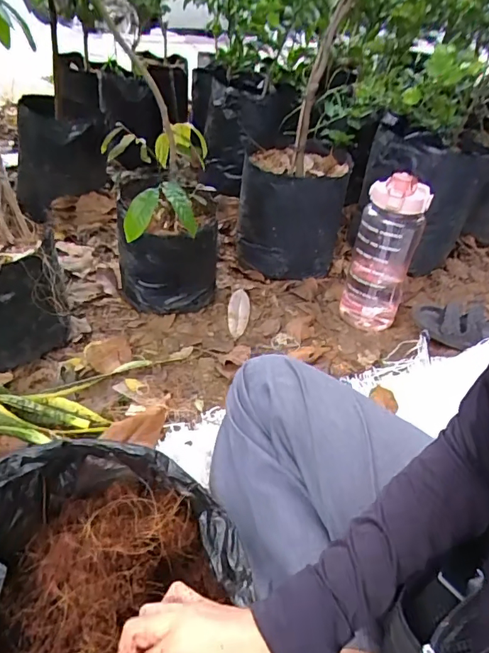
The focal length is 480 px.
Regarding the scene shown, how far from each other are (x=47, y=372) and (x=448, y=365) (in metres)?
0.681

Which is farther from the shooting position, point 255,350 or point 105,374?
point 255,350

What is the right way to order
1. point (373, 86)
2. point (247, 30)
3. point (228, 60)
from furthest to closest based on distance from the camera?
point (247, 30) → point (228, 60) → point (373, 86)

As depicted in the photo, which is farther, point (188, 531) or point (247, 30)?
point (247, 30)

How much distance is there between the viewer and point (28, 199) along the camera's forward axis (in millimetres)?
1273

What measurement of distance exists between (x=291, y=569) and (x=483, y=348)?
0.589 metres

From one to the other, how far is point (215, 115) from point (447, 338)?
89.1cm

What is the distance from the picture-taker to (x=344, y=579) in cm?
36.2

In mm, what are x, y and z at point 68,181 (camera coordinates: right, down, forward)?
(-453, -372, 1229)

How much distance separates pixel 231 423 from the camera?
0.591m

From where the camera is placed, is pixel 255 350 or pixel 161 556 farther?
pixel 255 350

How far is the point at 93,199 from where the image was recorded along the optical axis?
1267 mm

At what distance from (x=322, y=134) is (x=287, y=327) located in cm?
67.3

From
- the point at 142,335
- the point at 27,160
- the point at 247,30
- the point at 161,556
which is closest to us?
the point at 161,556

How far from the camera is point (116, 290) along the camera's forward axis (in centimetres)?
96.9

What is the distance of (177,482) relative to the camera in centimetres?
51.3

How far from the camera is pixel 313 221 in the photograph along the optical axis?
1.032 m

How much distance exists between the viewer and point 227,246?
120.3cm

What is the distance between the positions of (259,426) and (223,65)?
53.11 inches

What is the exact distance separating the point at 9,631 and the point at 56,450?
158 millimetres

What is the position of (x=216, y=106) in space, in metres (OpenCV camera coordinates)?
(-0.079, -0.625, 1.357)

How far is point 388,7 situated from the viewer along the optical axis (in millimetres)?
1543

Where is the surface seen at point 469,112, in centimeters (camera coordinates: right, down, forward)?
(54.6, -51.9, 116.0)
